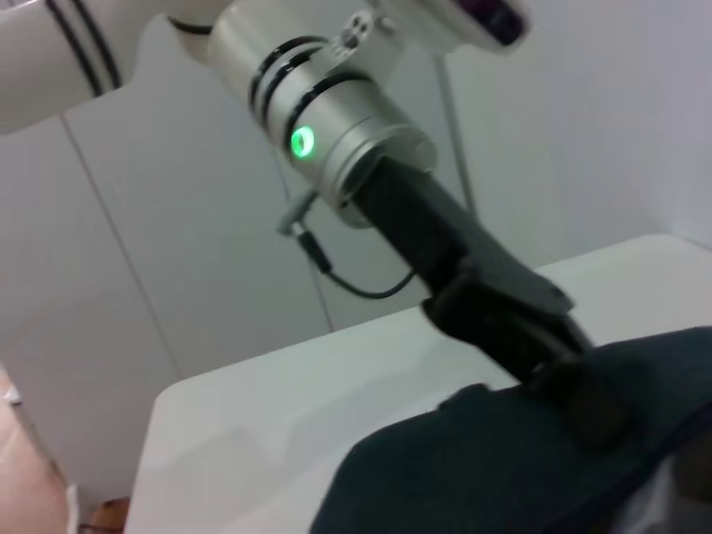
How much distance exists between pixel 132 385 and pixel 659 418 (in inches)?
53.30

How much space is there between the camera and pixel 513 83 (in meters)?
0.943

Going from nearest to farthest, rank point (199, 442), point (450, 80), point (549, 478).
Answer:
point (549, 478), point (199, 442), point (450, 80)

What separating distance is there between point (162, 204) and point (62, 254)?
0.728 feet

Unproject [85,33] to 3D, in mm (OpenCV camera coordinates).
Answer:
(-137, -116, 335)

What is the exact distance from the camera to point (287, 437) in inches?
21.28

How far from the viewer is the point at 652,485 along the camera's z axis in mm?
212

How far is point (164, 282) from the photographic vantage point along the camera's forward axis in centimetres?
133.8

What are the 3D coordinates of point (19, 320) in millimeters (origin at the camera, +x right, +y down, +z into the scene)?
(-684, 103, 1354)

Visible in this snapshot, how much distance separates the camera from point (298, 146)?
0.993ft

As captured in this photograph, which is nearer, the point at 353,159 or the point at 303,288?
the point at 353,159

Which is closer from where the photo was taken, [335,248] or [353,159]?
[353,159]

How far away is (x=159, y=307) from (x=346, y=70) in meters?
1.142

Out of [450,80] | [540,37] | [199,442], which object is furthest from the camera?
[450,80]

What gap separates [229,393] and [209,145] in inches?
28.11

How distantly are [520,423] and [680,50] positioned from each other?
0.489m

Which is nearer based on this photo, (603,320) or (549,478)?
(549,478)

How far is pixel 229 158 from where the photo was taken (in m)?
1.250

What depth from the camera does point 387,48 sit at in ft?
1.016

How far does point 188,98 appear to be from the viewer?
120.3 centimetres

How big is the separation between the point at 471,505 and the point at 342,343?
1.500ft

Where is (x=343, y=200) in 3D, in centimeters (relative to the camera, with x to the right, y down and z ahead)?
(-0.9, -3.0, 29.2)

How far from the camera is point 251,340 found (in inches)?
55.35
